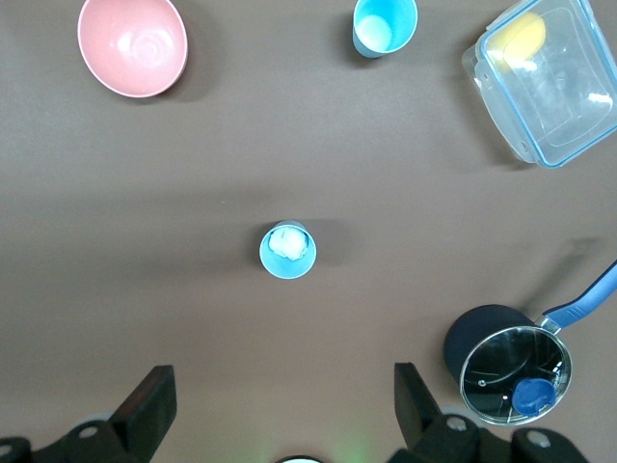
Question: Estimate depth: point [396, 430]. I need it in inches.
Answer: around 26.7 in

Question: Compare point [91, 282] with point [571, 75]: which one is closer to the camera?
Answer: point [571, 75]

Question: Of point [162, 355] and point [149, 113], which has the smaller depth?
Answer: point [149, 113]

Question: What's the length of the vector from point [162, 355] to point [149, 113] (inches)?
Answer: around 15.6 in

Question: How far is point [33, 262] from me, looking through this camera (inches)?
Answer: around 23.2 in

